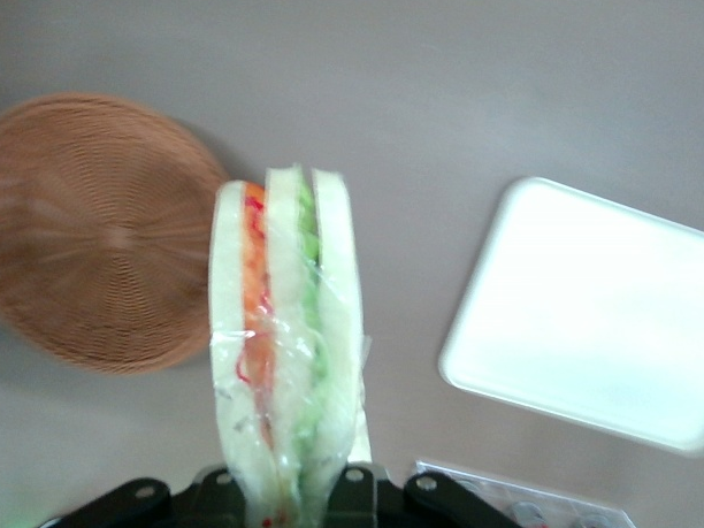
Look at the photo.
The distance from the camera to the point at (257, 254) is 4.8 in.
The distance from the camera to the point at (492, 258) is 20.2 in.
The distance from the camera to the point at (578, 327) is 21.0 in.
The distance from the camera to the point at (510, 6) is 17.7 in.
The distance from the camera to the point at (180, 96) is 18.6 in.
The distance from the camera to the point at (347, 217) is 5.2 in.
